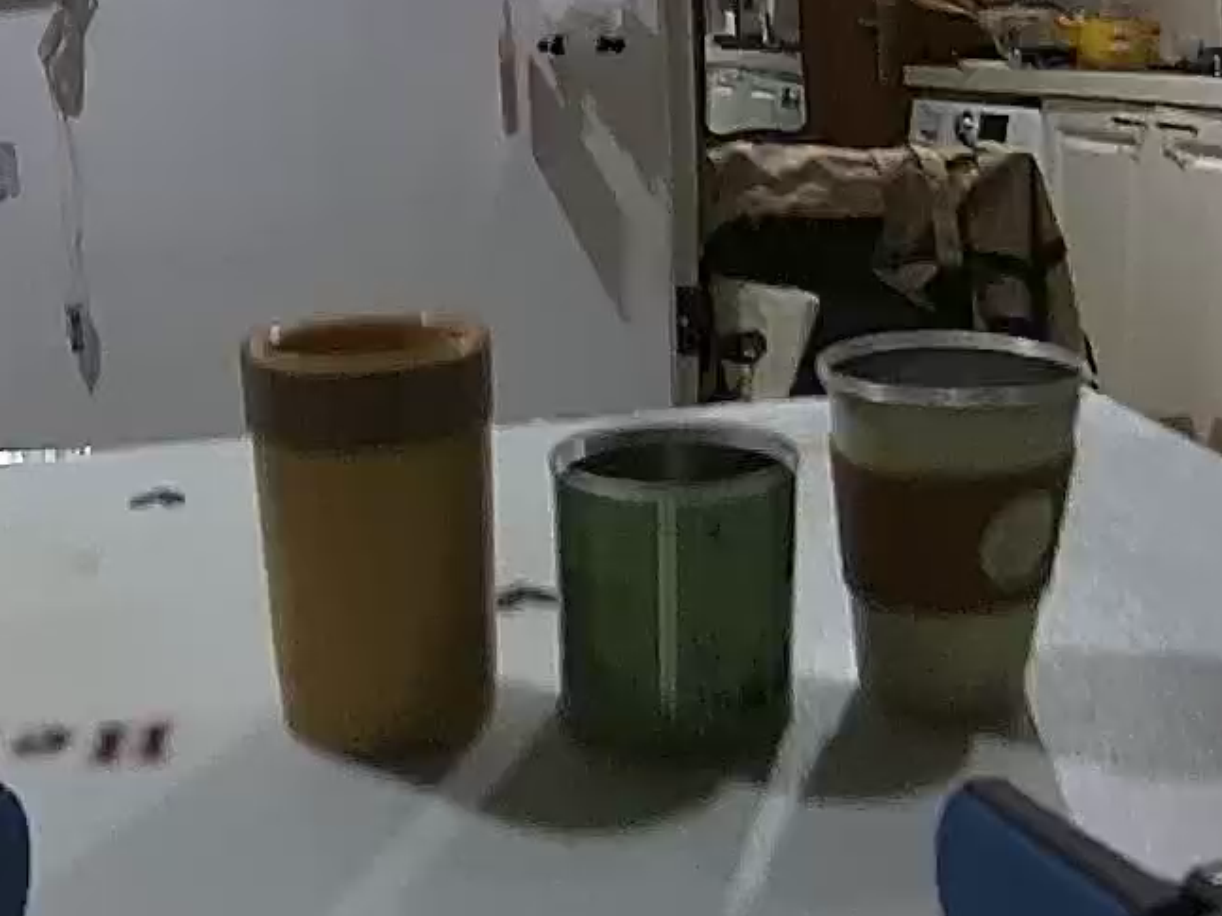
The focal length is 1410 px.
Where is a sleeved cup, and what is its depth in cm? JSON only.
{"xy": [952, 524], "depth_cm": 38.5}
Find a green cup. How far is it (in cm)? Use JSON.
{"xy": [675, 584], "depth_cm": 38.3}
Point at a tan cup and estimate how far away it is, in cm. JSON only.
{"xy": [373, 542], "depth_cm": 39.4}
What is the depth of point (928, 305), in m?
1.467
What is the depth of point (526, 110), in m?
1.320
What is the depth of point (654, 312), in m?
1.378
